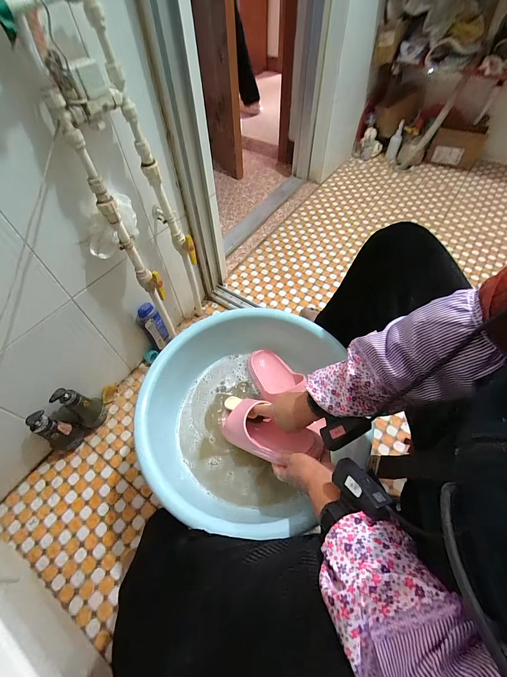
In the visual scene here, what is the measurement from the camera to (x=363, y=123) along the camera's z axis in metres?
1.226

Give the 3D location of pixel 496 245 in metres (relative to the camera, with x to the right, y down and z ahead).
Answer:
(0.914, -0.347, 1.065)

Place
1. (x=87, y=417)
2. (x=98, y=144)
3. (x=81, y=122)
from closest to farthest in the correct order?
(x=81, y=122)
(x=98, y=144)
(x=87, y=417)

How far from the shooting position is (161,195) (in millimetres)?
625

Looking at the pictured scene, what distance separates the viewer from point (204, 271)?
0.972 m

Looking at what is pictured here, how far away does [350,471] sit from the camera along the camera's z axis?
339mm

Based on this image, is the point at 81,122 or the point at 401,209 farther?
the point at 401,209

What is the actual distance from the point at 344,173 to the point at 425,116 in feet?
1.174

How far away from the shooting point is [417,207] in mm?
1215

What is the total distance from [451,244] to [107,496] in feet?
4.657

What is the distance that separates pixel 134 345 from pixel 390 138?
4.639 ft

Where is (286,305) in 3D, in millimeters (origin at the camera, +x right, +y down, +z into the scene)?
(118, -119, 1025)

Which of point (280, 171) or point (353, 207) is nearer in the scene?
point (353, 207)

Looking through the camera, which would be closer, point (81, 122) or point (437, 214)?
point (81, 122)

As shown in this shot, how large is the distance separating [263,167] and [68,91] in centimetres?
116.7

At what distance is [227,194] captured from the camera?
1375 mm

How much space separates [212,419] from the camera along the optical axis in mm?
651

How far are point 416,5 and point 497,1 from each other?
0.239 meters

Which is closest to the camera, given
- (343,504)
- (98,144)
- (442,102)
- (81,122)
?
(343,504)

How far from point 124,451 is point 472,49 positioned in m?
1.629

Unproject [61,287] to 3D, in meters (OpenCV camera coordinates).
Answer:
(-0.399, -0.105, 0.590)

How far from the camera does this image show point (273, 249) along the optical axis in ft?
3.892

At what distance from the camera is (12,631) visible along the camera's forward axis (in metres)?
0.283
